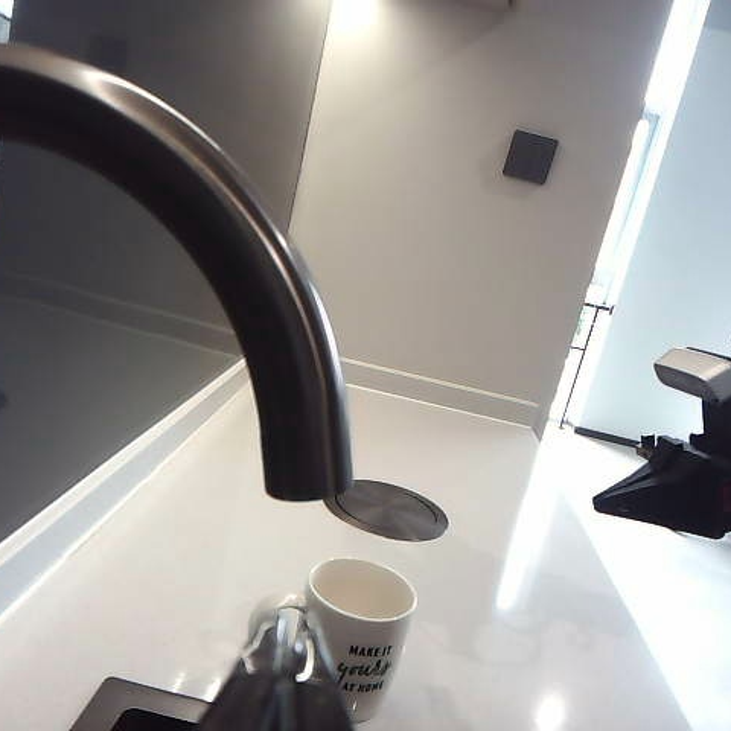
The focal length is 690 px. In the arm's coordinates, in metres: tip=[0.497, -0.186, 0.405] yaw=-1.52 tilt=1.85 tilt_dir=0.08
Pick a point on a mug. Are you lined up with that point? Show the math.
Mug: at (360, 632)
Where the gripper would land if lowered vertically: below the picture
Error right in the picture ≈ 0.041 m
Error up in the picture ≈ 0.362 m
Picture right, in the arm's axes = (cos(yaw), sin(yaw)) = (cos(-1.52), sin(-1.52)) = (0.051, -0.999)
Picture up, in the arm's axes = (-sin(yaw), cos(yaw)) = (0.999, 0.051)
Move = error right × picture right + error up × picture up = 0.041 × (0.051, -0.999) + 0.362 × (0.999, 0.051) = (0.364, -0.022) m
New position = tip + move = (0.497, -0.186) + (0.364, -0.022) = (0.861, -0.208) m
Distance to move = √(0.364² + (-0.022)²) = 0.365 m
Lined up (within 0.02 m)? 0.365 ≥ 0.02, so no
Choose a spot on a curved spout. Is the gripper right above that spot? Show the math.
Curved spout: at (163, 198)
Where the gripper would land if lowered vertically: below the picture
Error right in the picture ≈ -0.044 m
Error up in the picture ≈ 0.084 m
Picture right, in the arm's axes = (cos(yaw), sin(yaw)) = (cos(-1.52), sin(-1.52)) = (0.051, -0.999)
Picture up, in the arm's axes = (-sin(yaw), cos(yaw)) = (0.999, 0.051)
Move = error right × picture right + error up × picture up = -0.044 × (0.051, -0.999) + 0.084 × (0.999, 0.051) = (0.082, 0.048) m
New position = tip + move = (0.497, -0.186) + (0.082, 0.048) = (0.579, -0.138) m
Distance to move = √(0.082² + 0.048²) = 0.095 m
Lined up (within 0.02 m)? 0.095 ≥ 0.02, so no
